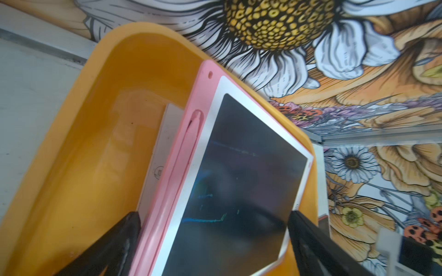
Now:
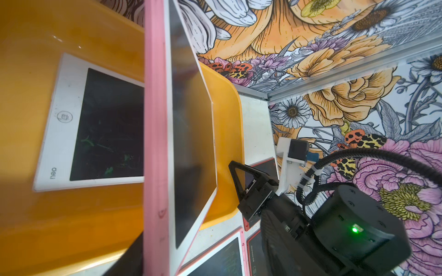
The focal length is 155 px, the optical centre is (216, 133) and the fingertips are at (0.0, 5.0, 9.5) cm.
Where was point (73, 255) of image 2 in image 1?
out of view
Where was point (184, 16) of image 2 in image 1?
[281, 65]
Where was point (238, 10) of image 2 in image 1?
[347, 64]
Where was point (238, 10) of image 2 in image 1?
[346, 65]
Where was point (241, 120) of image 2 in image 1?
[315, 184]
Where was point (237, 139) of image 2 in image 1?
[312, 209]
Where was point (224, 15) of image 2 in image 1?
[326, 68]
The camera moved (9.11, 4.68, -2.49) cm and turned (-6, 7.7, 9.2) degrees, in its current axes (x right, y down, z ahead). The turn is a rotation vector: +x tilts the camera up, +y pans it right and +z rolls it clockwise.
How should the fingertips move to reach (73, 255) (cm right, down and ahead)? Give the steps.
Same point in image 1: out of view, so can't triangulate
Estimated depth ≈ 13.7 cm
Right of the camera ≈ -12.7 cm
Down from the camera ≈ 10.1 cm
From the fingertips = (right, down, depth) − fingertips = (-12.7, 10.1, 13.7) − (0.0, 5.0, 9.5) = (-12.7, 5.1, 4.2) cm
If I closed now, would that point be between the fingertips? no
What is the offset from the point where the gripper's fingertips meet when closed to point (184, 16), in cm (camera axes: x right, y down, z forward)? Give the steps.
Same point in image 1: (281, 65)
Lens distortion: small
Without the rotation = (281, 65) rotated by (6, -7.7, -9.2) degrees = (248, 40)
Shift in x = 248 − 184 = 64 px
Pixels from centre = 248 − 216 = 32 px
Depth = (focal length × move right − pixels from centre × move ahead) / shift = (155 × 9.11 − 32 × (-2.49)) / 64 = (1412.05 − (-79.68)) / 64 = 1491.73 / 64 = 23.3 cm
Right of the camera ≈ -4.8 cm
Down from the camera ≈ -16.6 cm
From the fingertips = (right, down, depth) − fingertips = (-4.8, -16.6, 23.3) − (0.0, 5.0, 9.5) = (-4.8, -21.6, 13.8) cm
If I closed now, would that point be between the fingertips? no
